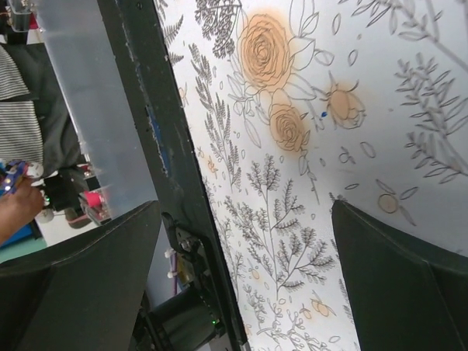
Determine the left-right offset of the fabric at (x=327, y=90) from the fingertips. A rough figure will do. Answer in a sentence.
The side offset from the fingertips to the fabric at (x=327, y=90) works out to 4 centimeters to the right.
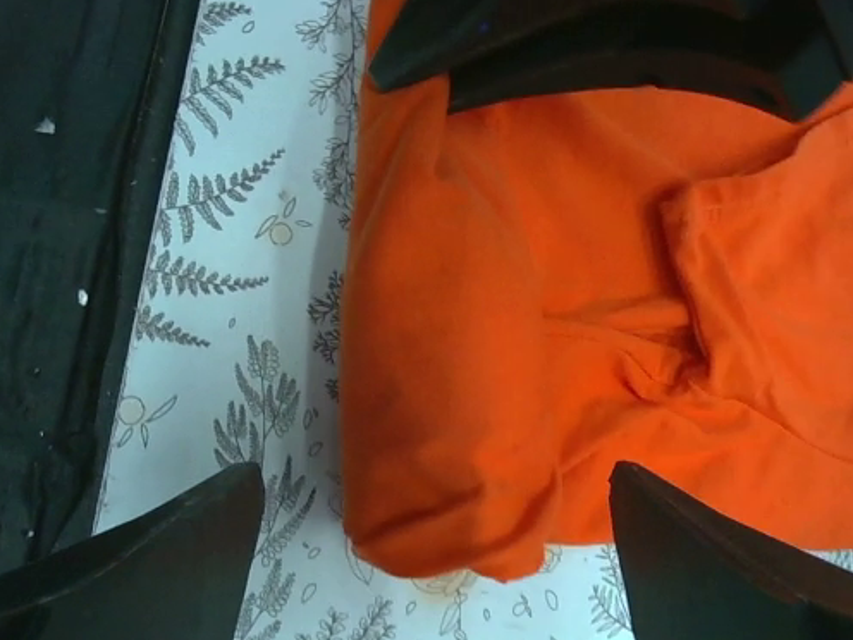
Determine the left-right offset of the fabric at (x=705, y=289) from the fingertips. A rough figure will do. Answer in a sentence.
The side offset from the fingertips to the fabric at (x=705, y=289) works out to 11 centimeters to the right.
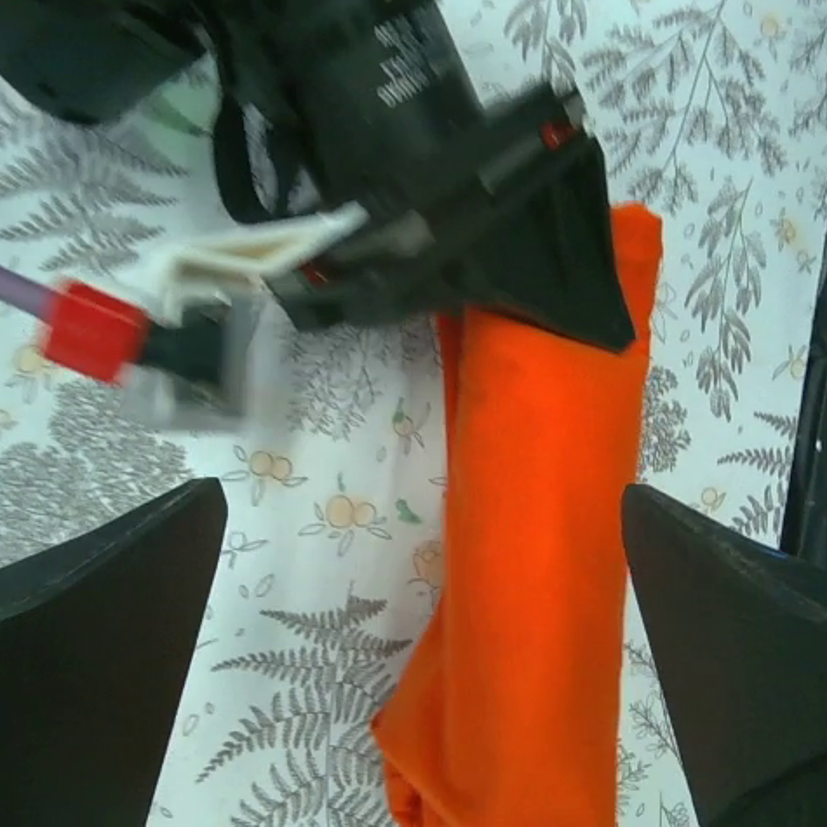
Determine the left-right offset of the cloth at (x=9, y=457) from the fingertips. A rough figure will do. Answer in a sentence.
The side offset from the fingertips to the cloth at (x=9, y=457) works out to 16 centimeters to the left.
